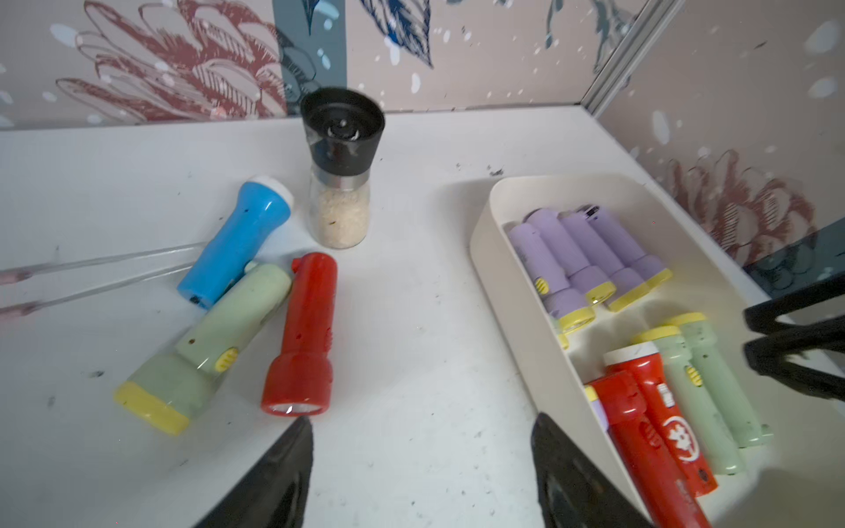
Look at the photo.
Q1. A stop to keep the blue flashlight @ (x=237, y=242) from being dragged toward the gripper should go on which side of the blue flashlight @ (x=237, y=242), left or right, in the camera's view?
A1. right

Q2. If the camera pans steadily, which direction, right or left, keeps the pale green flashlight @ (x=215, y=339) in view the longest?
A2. left

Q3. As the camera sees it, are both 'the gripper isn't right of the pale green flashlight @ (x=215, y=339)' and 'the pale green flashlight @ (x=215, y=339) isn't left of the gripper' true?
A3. no

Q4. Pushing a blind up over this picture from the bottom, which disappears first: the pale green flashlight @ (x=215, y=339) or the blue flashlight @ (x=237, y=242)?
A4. the pale green flashlight

